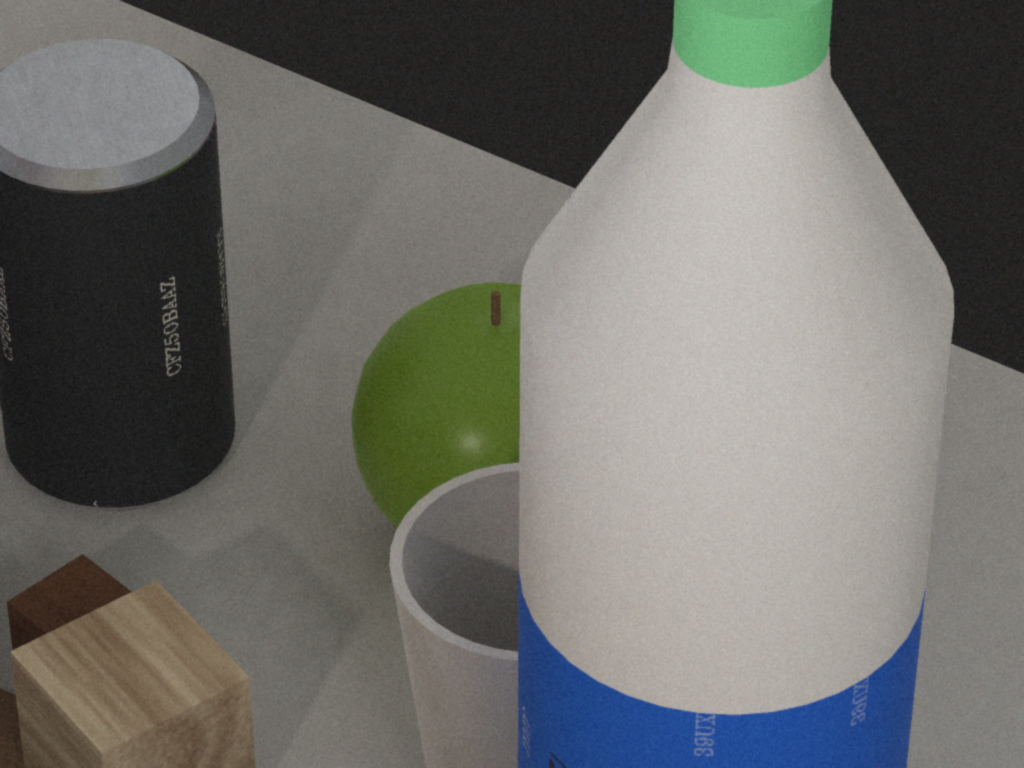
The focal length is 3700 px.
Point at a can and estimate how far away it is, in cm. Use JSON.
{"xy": [112, 276], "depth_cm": 98.4}
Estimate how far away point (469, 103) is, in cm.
239.2
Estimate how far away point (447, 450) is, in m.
0.981
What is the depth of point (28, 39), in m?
1.215
